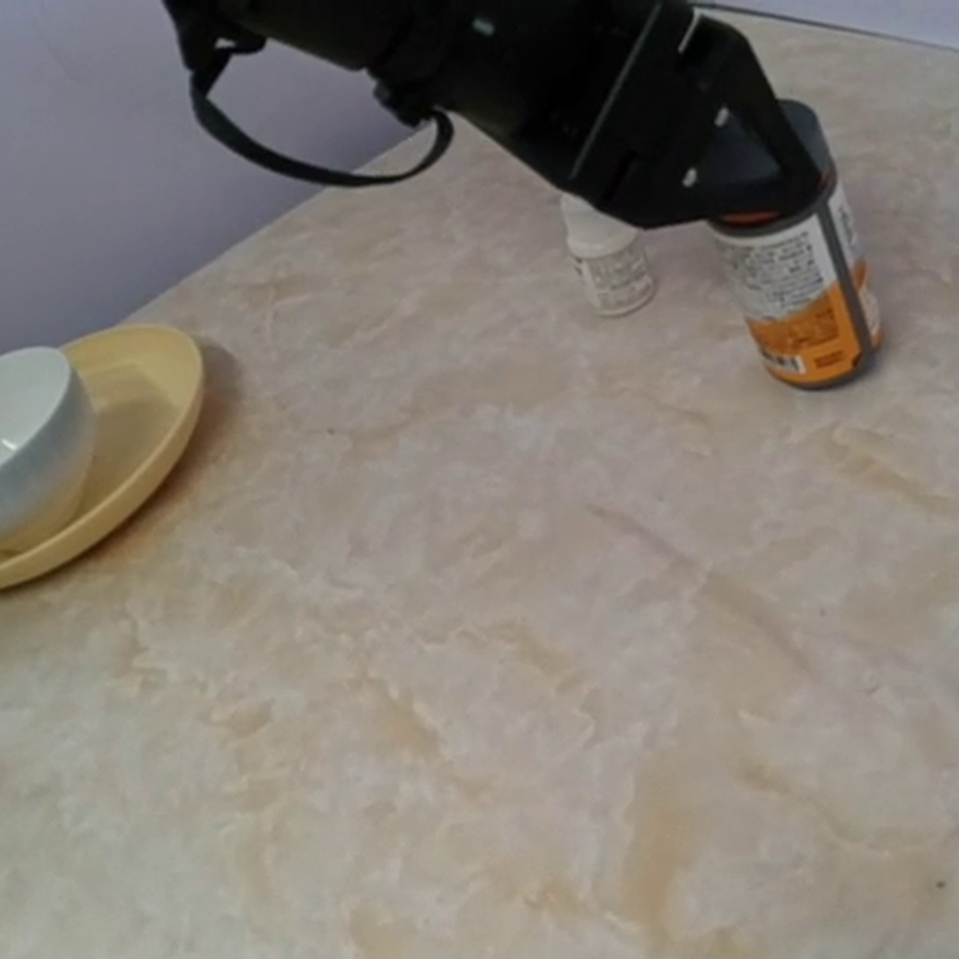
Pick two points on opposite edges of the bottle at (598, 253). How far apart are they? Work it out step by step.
Real size ~ 3.2 cm
Edge pixels: (575, 260), (640, 241)
Size in pixels = sqrt((640 - 575)**2 + (260 - 241)**2) = 68 px
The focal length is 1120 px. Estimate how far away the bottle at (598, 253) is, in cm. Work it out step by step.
Distance from the camera = focal length * real size / size in pixels = 1120 * 3.2 / 68 = 52.7 cm
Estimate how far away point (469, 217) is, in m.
0.653
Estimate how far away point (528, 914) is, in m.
0.327
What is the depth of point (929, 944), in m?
0.287
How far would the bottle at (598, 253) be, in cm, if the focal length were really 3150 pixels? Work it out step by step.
Distance from the camera = focal length * real size / size in pixels = 3150 * 3.2 / 68 = 148.2 cm
